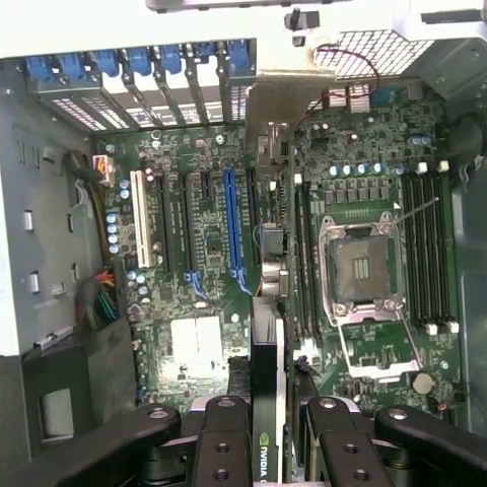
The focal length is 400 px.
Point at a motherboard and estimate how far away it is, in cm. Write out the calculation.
Position in the image: (336, 230)
Edges: (126, 275), (453, 249)
Span in the image = sqrt((453 - 126)^2 + (275 - 249)^2) = 328 px
Real span: about 30.5 cm
Depth = focal length * real span / span in the image = 400 * 30.5 / 328 = 37.2 cm
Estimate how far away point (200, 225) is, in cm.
36.8
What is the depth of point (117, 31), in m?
0.213
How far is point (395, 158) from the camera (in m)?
0.371
